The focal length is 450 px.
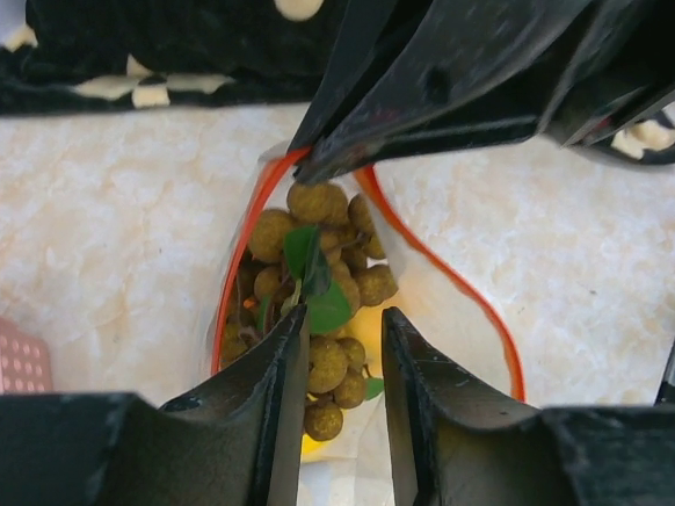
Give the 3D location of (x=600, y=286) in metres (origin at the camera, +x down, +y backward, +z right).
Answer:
(0.032, -0.436, 0.257)

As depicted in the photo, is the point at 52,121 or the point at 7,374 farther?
the point at 52,121

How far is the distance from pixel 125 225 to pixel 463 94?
1.348ft

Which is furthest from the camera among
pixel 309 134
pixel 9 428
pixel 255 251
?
pixel 255 251

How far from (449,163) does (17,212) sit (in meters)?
0.426

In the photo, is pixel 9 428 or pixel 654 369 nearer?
pixel 9 428

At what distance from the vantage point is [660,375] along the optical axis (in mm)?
407

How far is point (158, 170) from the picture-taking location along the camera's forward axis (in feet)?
1.487

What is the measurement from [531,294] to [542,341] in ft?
0.150

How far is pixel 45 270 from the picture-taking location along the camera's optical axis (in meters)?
0.409

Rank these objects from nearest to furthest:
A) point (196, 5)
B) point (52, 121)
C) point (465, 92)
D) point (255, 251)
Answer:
point (465, 92) < point (255, 251) < point (196, 5) < point (52, 121)

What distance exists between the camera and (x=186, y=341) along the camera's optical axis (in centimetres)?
39.4

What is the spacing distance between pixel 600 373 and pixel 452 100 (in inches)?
16.05

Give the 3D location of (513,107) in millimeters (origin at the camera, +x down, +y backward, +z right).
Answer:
(-38, -119, 46)

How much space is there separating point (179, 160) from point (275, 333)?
1.268ft

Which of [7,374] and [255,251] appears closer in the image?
[255,251]

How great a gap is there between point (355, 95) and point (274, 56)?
349 millimetres

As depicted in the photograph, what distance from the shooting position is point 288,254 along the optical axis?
192 millimetres

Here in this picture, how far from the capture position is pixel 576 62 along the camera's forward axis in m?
0.082

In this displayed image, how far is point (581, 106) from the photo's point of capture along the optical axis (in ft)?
0.338

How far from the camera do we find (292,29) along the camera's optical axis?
402mm

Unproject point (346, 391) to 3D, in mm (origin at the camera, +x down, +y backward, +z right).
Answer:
(73, -236, 5)

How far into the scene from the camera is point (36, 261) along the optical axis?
1.352 feet
